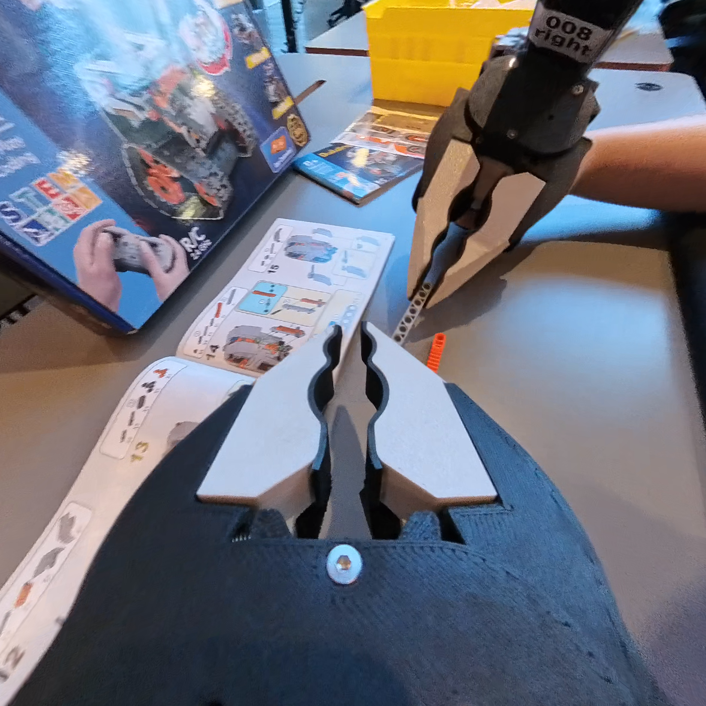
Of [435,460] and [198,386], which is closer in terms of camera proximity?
[435,460]

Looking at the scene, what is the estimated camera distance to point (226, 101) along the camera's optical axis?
27.1 centimetres

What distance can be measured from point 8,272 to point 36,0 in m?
0.154

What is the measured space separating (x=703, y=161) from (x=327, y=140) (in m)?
0.390

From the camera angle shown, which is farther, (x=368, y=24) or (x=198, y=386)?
(x=368, y=24)

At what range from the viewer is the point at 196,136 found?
249 mm

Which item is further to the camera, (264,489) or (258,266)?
(258,266)

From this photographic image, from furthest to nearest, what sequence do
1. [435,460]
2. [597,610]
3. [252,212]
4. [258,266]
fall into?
[252,212] > [258,266] > [435,460] > [597,610]

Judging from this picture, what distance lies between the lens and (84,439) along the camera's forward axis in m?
0.195

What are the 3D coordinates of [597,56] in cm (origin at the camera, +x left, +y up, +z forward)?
(-13.4, 16.3, 16.6)

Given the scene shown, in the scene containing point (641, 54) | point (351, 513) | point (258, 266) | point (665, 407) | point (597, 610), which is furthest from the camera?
point (641, 54)

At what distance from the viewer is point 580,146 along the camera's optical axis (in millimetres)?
182

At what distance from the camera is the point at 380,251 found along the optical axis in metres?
0.284

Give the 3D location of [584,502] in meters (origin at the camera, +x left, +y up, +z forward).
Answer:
(-0.124, -0.080, 0.162)

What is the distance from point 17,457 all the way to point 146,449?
0.092m

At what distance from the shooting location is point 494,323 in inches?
9.13

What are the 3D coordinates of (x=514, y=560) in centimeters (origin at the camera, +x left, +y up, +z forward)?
(-2.9, -3.7, 5.4)

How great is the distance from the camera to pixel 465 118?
0.629ft

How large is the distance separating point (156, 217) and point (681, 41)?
1.180 metres

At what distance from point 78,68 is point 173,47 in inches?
3.21

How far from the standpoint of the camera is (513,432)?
0.606ft

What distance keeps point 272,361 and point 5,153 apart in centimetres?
17.9

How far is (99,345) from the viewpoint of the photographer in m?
0.238
